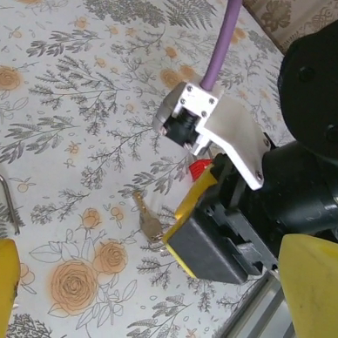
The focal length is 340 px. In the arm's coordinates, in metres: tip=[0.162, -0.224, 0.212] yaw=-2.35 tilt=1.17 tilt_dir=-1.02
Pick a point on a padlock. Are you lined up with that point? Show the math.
Padlock: at (14, 217)
Where the gripper would land, going straight down: (7, 332)
Error right in the image: about -0.014 m (as if seen from straight overhead; perspective puts the point's pixel right of the landing spot)
Error up in the image: about 0.079 m
Image right, in the arm's axes = (cos(yaw), sin(yaw)) = (cos(-2.35), sin(-2.35)) = (-0.703, -0.711)
Image up, in the arm's axes = (-sin(yaw), cos(yaw)) = (0.711, -0.703)
Move = error right * image right + error up * image up = -0.014 * (-0.703, -0.711) + 0.079 * (0.711, -0.703) = (0.066, -0.046) m
New position = tip + move = (0.162, -0.224) + (0.066, -0.046) = (0.228, -0.270) m
Distance to move = sqrt(0.066^2 + (-0.046)^2) = 0.080 m
Lined up (within 0.02 m)? 0.080 >= 0.02, so no
